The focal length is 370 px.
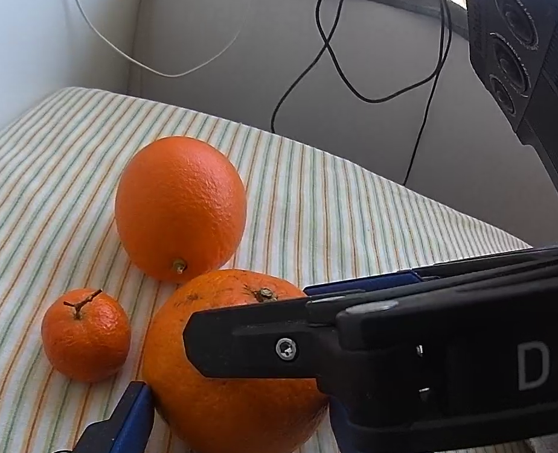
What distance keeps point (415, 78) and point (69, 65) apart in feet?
1.332

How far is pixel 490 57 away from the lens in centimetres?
8.1

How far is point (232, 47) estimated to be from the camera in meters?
0.438

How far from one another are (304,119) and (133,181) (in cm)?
38.0

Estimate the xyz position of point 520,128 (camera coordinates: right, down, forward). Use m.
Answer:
(0.067, -0.030, 0.085)

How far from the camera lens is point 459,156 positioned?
51.8 cm

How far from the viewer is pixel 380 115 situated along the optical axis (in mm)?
490

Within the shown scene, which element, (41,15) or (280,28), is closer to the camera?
(41,15)

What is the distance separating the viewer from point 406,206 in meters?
0.311

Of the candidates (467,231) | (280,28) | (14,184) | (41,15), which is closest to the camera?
(14,184)

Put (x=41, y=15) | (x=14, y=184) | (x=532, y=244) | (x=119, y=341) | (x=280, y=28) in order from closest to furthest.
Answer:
(x=119, y=341) < (x=14, y=184) < (x=41, y=15) < (x=280, y=28) < (x=532, y=244)

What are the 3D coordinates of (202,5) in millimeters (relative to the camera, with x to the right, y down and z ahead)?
(-86, -284, 404)

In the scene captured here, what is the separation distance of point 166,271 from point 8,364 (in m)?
0.083

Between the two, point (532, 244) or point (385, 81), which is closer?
point (385, 81)

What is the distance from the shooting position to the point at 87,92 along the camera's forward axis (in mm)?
285

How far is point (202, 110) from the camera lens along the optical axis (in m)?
0.496

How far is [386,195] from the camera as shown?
0.311 meters

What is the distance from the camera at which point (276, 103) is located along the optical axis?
0.486 meters

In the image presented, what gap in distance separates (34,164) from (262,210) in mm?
157

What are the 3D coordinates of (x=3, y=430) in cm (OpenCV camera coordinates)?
(-10.6, 7.5, 9.7)

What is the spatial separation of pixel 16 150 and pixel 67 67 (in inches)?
5.29

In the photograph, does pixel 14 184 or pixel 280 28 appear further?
pixel 280 28

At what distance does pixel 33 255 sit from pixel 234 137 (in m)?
0.181
